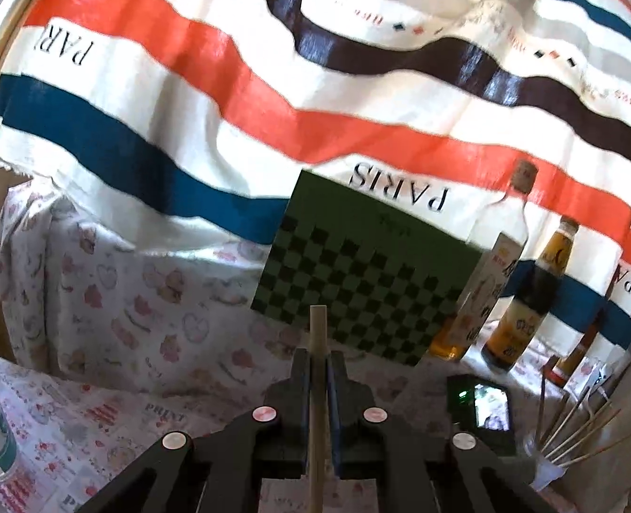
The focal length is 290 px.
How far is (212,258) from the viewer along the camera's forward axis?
310 millimetres

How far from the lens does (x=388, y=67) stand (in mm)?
265

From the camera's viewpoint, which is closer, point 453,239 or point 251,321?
point 453,239

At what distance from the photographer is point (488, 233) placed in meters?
0.274

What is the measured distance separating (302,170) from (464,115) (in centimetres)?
23.5

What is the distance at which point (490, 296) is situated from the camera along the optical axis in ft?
0.943

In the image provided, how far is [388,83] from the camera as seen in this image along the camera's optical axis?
0.259 meters

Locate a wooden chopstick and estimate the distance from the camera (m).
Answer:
(316, 440), 0.105 m

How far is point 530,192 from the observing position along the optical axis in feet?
0.878

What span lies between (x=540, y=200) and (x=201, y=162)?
408 mm

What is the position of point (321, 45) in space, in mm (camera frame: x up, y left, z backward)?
(262, -7, -290)

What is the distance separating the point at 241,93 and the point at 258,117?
0.033 m

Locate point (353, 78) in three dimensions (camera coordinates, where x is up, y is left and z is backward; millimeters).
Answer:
(206, -43, -289)

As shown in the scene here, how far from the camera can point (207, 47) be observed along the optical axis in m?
0.214

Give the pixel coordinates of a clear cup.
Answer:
(547, 464)

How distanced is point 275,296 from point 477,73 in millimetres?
338

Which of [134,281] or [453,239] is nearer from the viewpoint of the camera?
[453,239]

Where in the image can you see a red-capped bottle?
(576, 355)

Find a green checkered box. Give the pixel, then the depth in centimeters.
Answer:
(363, 289), 24.6 centimeters

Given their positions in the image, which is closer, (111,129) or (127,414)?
(111,129)

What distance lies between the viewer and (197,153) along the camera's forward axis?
257mm
